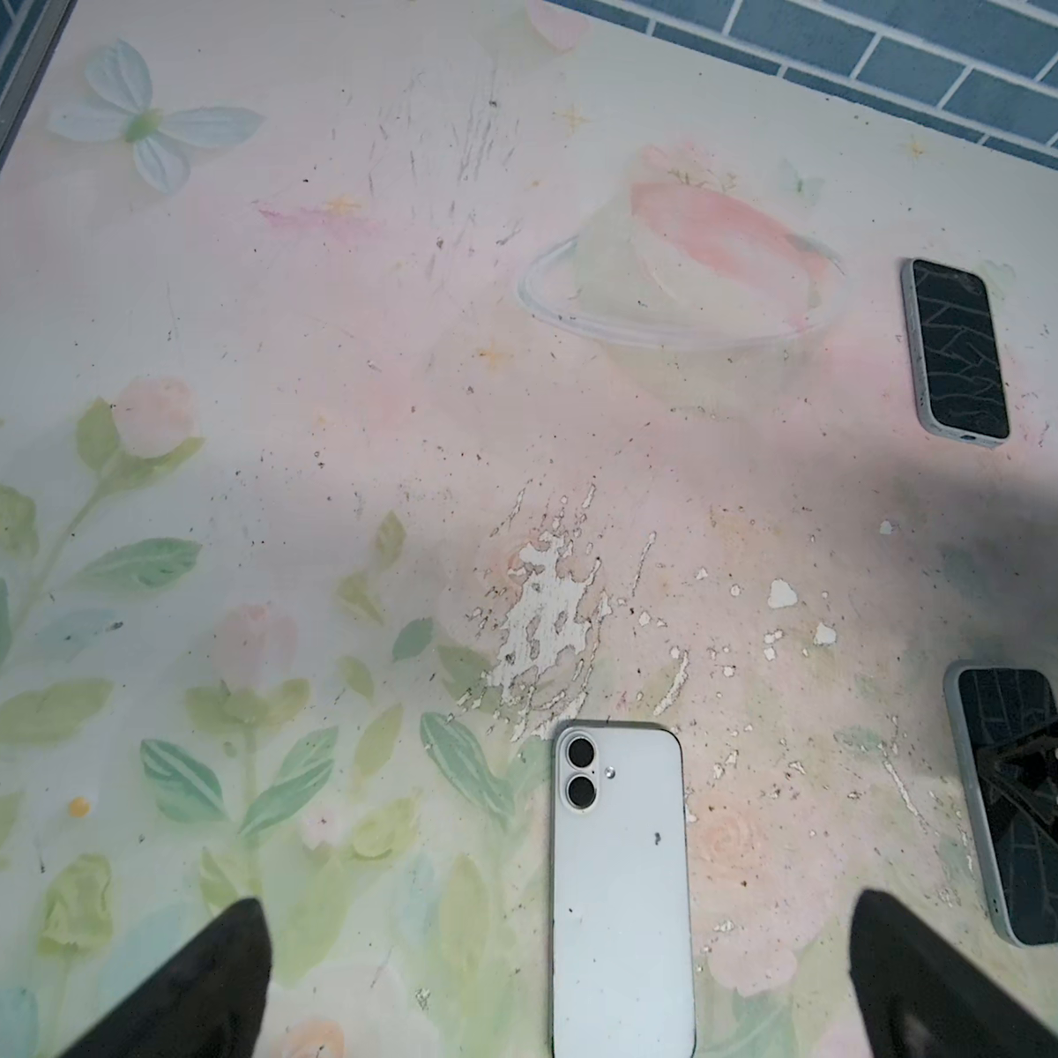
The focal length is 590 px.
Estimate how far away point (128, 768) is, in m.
0.272
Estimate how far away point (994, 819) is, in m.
0.348
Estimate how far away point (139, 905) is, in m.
0.259
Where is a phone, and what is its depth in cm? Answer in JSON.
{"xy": [622, 994], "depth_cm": 28.9}
